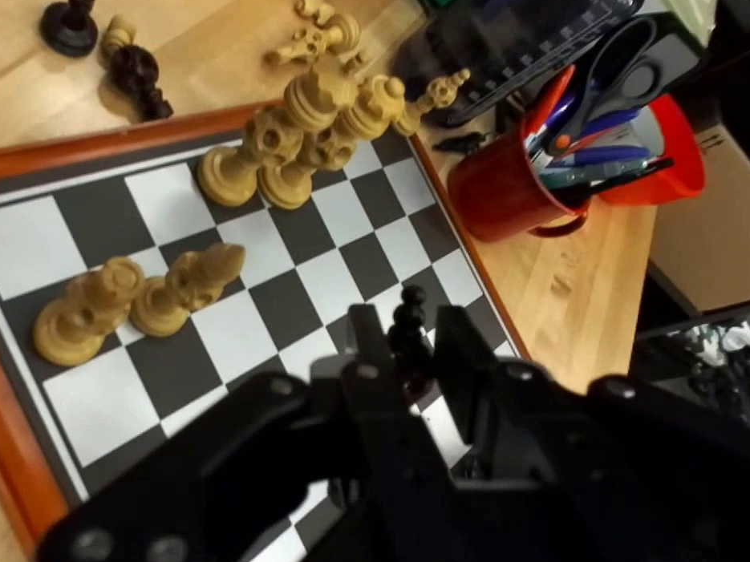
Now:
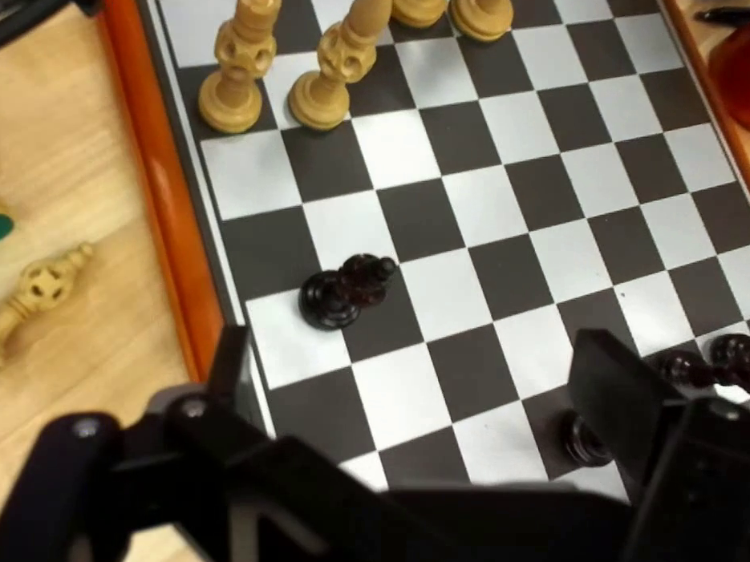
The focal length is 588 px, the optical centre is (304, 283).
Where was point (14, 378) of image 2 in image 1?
out of view
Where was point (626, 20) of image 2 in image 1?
[392, 167]
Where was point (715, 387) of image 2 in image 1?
hidden
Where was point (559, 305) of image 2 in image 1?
hidden
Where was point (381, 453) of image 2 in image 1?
out of view
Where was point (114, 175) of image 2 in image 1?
out of view
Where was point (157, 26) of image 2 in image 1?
out of view
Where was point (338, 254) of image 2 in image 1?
hidden
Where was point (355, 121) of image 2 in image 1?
[194, 315]
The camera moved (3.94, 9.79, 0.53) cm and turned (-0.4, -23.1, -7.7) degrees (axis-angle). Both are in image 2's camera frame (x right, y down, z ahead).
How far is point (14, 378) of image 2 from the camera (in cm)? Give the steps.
Same point in image 1: out of view, so can't triangulate
Estimated depth ≈ 24.6 cm
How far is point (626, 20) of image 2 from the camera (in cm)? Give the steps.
Same point in image 1: (392, 167)
Lens distortion: small
Corrected for the turn = (392, 167) rotated by (0.4, 23.1, 7.7) degrees = (685, 176)
Parallax in y = 176 − 20 = 156 px
Pixels from centre = 176 − 283 = -107 px
Depth = (focal length × move down − pixels from centre × move ahead) / parallax = (588 × 9.79 − (-107) × 0.53) / 156 = (5756.52 − (-56.71)) / 156 = 5813.23 / 156 = 37.3 cm
